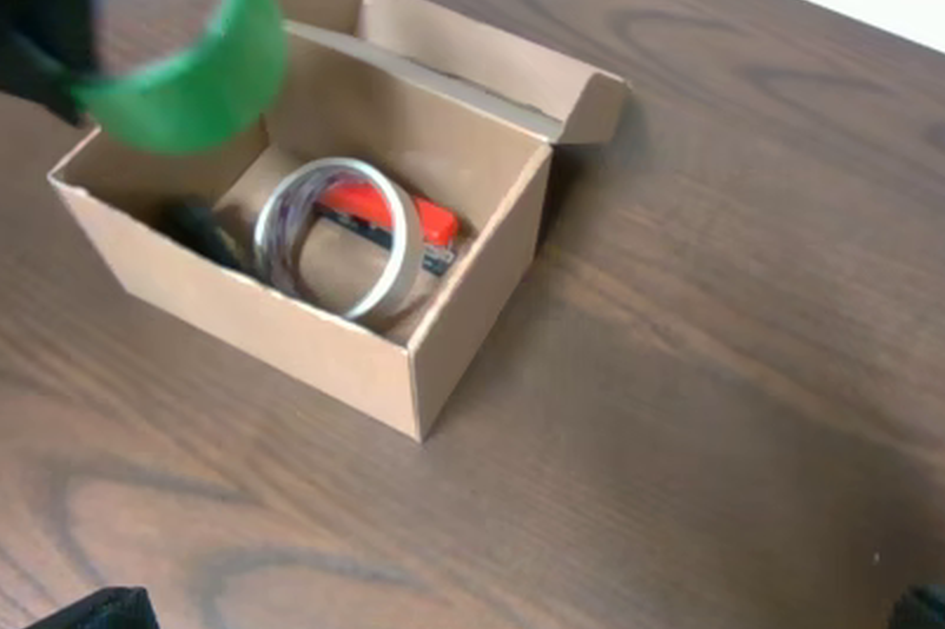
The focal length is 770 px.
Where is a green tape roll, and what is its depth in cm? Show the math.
Location: (184, 100)
Edge pixels: (120, 140), (277, 4)
Apparent size = √((277 − 120)² + (140 − 4)²) = 208 px
Actual size ≈ 7.9 cm
Depth = focal length × actual size ÷ apparent size = 770 × 7.9 ÷ 208 = 29.2 cm
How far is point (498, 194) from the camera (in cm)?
41.9
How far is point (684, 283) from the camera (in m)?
0.46
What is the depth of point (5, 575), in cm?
35.4
